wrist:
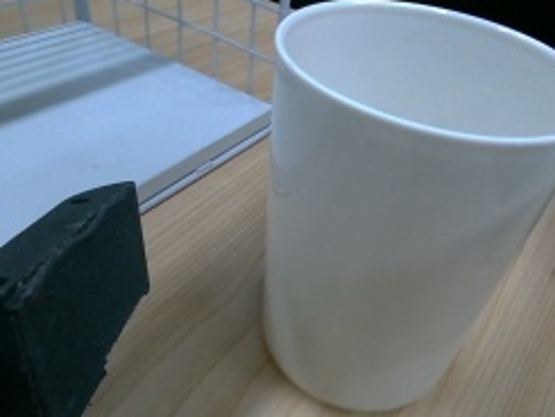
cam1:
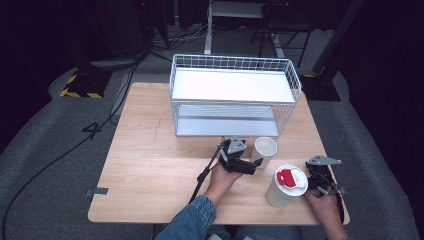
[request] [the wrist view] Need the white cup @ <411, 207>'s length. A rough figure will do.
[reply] Around 0.11 metres long.
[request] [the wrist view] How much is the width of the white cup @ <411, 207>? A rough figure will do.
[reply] Around 0.06 metres across.
